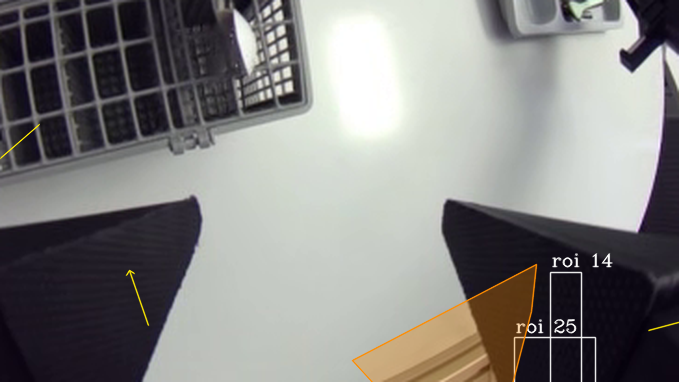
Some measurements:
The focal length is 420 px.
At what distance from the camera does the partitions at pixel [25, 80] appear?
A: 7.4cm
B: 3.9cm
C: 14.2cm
C

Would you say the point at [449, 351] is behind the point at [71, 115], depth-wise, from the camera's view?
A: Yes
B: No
A

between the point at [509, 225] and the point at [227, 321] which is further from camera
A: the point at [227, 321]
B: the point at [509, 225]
A

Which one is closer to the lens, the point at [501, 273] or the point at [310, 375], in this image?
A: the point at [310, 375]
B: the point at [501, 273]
B

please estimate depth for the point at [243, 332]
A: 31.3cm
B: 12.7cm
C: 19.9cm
A

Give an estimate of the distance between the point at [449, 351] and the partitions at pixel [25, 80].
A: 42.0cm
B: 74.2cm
A

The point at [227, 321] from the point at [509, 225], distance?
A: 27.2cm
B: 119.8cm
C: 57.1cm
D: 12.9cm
A

